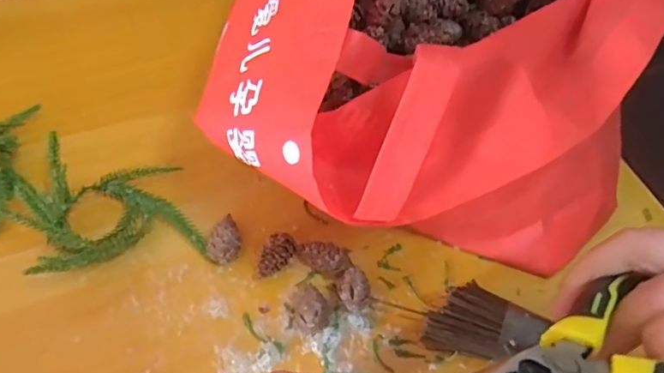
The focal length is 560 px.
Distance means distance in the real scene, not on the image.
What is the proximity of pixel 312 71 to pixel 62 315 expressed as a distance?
0.235 metres

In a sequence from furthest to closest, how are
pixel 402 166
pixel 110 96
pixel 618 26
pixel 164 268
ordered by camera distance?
pixel 110 96 > pixel 164 268 > pixel 618 26 > pixel 402 166

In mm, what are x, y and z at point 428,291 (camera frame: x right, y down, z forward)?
(69, 75, 401)

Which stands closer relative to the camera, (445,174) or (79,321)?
(445,174)

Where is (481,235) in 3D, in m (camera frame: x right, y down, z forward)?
(0.107, 0.035, 0.401)

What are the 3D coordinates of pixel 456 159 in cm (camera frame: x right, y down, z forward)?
(7.1, -1.5, 32.2)

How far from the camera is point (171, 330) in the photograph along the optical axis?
36.9 cm

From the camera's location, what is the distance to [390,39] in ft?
1.422

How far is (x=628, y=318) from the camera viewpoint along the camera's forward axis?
21.3 cm

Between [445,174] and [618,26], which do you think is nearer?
[445,174]

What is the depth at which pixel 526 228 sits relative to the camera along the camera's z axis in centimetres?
39.1

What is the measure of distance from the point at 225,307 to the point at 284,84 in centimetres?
16.6

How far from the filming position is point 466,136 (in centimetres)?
32.0

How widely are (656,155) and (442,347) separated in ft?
2.398

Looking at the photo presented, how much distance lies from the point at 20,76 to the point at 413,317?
1.362 feet

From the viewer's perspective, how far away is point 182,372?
0.355m

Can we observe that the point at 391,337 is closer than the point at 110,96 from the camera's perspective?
Yes

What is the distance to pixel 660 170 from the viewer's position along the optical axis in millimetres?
934

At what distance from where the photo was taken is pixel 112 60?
543mm

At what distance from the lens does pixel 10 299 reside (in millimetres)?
373

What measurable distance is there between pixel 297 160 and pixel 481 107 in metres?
0.111

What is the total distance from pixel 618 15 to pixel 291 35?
8.23 inches

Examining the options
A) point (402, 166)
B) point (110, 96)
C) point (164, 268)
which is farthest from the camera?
point (110, 96)
